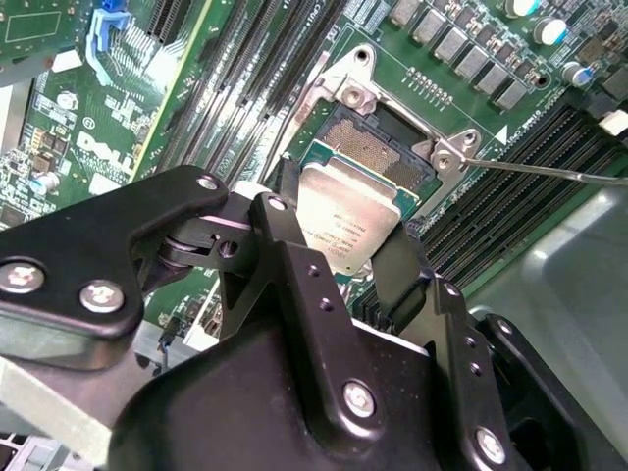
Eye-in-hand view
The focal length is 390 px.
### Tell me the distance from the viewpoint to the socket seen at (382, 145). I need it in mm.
~163 millimetres

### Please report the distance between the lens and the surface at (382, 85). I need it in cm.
~15.2 centimetres

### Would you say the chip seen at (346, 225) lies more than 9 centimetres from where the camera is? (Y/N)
Y

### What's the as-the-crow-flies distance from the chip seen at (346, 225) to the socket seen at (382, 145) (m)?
~0.042 metres

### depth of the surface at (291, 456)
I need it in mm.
~56 millimetres

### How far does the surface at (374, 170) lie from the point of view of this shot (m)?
~0.168 metres

